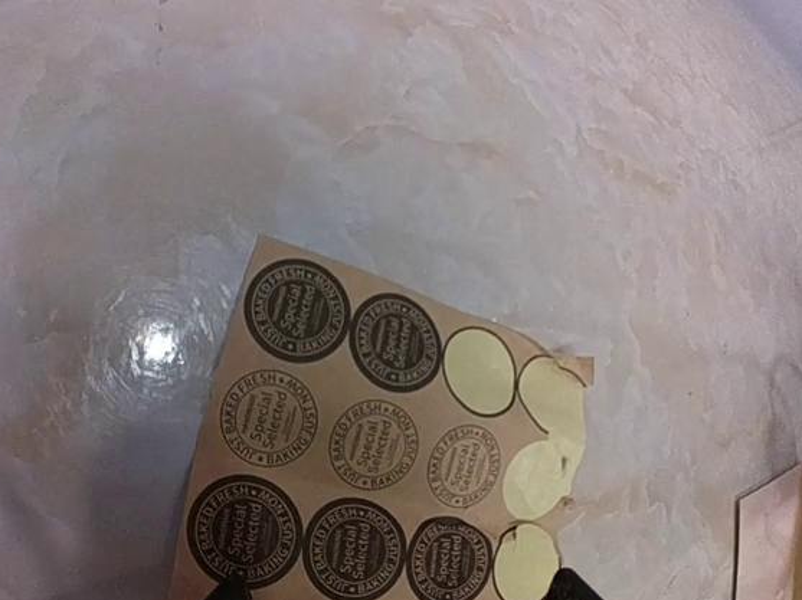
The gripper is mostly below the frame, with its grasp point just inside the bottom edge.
[request] How far do the arm's fingertips sit from the sticker sheet located at (377,489)? (in centimetres) Tell me briefly.
[reply] Roughly 3.8 cm.
